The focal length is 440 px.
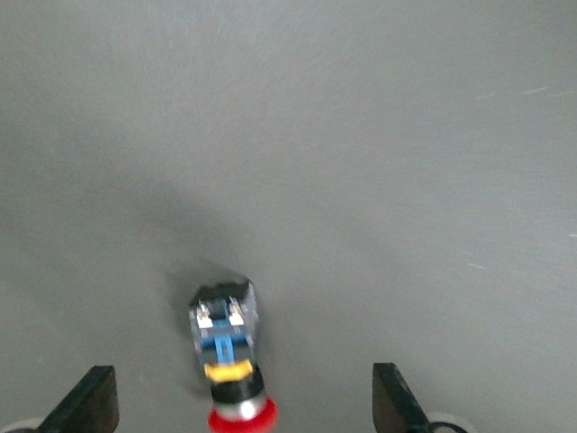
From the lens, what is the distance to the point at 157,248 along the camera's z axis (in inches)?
9.62

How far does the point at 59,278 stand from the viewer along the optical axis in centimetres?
24.8

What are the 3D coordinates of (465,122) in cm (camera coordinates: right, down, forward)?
(9.2, -4.9, 23.2)

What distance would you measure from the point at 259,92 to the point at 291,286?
107mm

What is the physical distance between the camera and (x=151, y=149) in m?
0.235

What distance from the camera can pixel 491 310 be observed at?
0.819 feet

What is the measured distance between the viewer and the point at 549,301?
248 millimetres

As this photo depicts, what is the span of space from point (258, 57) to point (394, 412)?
179mm

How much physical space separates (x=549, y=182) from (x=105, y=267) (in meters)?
0.248

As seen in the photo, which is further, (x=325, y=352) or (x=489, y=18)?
(x=325, y=352)

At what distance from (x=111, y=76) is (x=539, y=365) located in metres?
0.289

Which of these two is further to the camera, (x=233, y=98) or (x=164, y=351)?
(x=164, y=351)

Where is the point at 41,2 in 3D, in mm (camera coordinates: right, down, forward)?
(-128, -110, 223)

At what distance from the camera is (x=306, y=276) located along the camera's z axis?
0.247 metres

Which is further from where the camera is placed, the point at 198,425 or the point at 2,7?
the point at 198,425

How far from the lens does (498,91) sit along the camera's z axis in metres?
0.230

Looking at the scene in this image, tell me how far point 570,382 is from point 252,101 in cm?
24.3

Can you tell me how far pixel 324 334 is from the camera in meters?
0.253

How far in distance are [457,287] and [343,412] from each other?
0.100 metres

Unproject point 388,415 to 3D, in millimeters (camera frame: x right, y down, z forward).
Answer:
(30, 59, 129)

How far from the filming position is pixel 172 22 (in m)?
0.224
